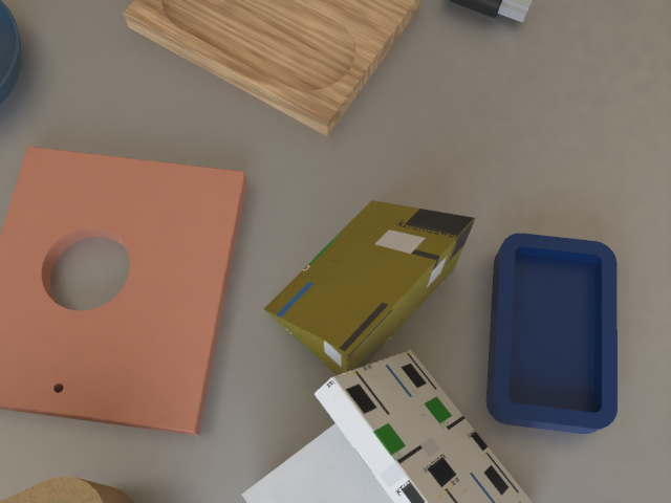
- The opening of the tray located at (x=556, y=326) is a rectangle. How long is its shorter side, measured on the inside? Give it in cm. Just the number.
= 4.1
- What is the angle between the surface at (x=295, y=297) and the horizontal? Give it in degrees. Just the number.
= 49
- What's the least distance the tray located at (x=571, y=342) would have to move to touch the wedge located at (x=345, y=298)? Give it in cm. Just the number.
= 1.9
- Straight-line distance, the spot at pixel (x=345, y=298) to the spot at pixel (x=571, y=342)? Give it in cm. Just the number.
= 11.1
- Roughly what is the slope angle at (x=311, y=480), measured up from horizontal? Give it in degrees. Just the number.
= 0
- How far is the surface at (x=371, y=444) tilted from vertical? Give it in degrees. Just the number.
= 56
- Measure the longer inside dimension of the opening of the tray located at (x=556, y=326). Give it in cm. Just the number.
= 7.4
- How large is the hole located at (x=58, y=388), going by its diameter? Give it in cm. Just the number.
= 0.4
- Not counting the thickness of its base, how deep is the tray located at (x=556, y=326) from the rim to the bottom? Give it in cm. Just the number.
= 1.0
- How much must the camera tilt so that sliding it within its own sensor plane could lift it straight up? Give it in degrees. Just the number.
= 69
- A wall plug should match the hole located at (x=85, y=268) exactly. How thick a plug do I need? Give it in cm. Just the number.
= 4.2
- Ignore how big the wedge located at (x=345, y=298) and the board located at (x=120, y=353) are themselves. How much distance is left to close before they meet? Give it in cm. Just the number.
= 1.9
